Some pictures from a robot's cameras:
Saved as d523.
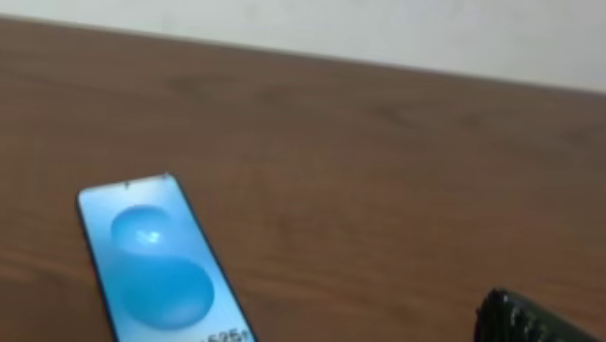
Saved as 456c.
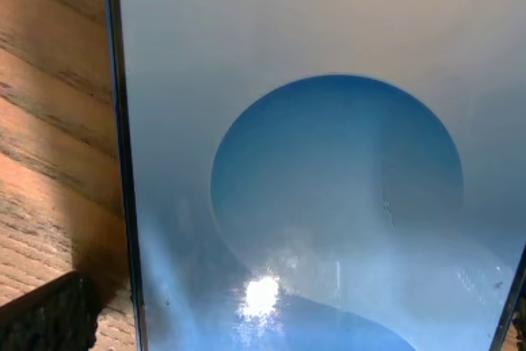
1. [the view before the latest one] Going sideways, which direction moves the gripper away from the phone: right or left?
Right
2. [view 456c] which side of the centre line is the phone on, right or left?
Right
